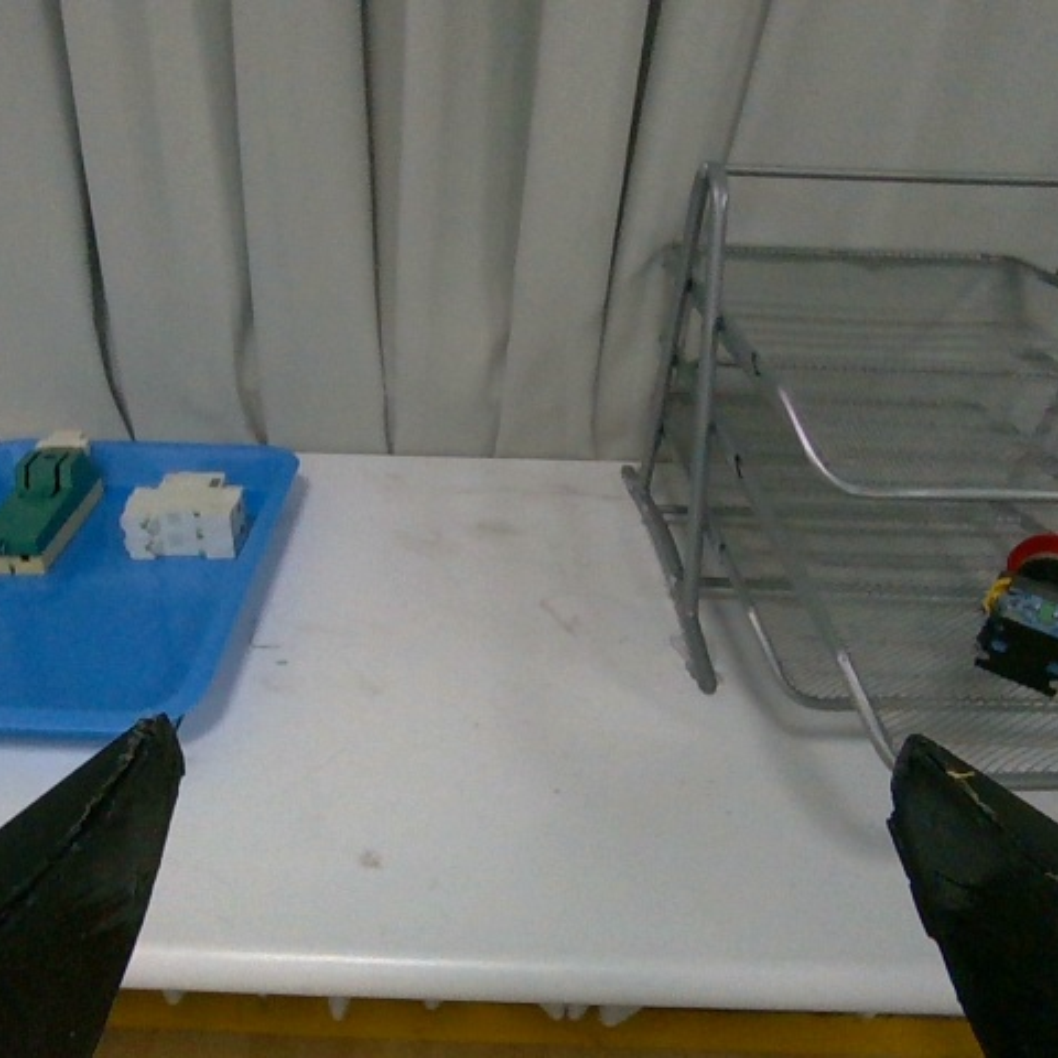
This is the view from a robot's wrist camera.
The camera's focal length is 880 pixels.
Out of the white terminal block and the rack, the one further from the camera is the white terminal block.
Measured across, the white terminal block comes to 8.5cm.
